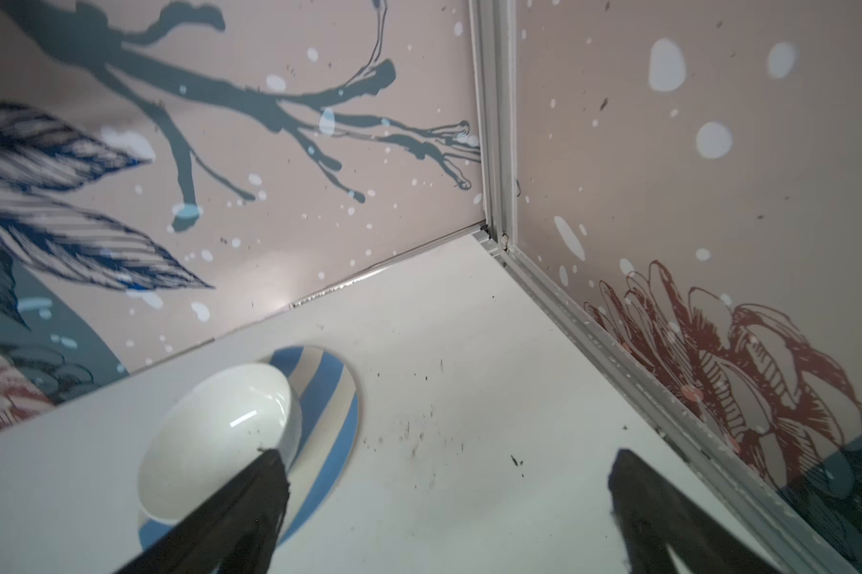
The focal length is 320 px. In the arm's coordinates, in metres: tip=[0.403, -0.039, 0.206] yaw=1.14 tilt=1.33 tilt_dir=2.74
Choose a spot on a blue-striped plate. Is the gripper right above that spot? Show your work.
Blue-striped plate: at (335, 392)
Spot straight below the gripper: below the picture
Gap right in the picture ≈ -0.144 m
Gap up in the picture ≈ 0.152 m
Picture right, in the arm's axes = (cos(yaw), sin(yaw)) = (cos(1.14), sin(1.14)) = (0.418, 0.909)
Picture up, in the arm's axes = (-sin(yaw), cos(yaw)) = (-0.909, 0.418)
Move = gap right · picture right + gap up · picture up = -0.144 · (0.418, 0.909) + 0.152 · (-0.909, 0.418) = (-0.198, -0.067) m
Target = tip + move = (0.403, -0.039) + (-0.198, -0.067) = (0.205, -0.106) m
Length of the move = √((-0.198)² + (-0.067)²) = 0.209 m
Lined up (within 0.02 m)? 0.209 ≥ 0.02, so no
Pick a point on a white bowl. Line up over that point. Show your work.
White bowl: at (222, 425)
Spot straight below the gripper: below the picture
Gap right in the picture ≈ -0.229 m
Gap up in the picture ≈ 0.106 m
Picture right, in the arm's axes = (cos(yaw), sin(yaw)) = (cos(1.14), sin(1.14)) = (0.418, 0.909)
Picture up, in the arm's axes = (-sin(yaw), cos(yaw)) = (-0.909, 0.418)
Move = gap right · picture right + gap up · picture up = -0.229 · (0.418, 0.909) + 0.106 · (-0.909, 0.418) = (-0.192, -0.164) m
Target = tip + move = (0.403, -0.039) + (-0.192, -0.164) = (0.211, -0.203) m
Length of the move = √((-0.192)² + (-0.164)²) = 0.253 m
Lined up already (within 0.02 m)? 0.253 ≥ 0.02, so no
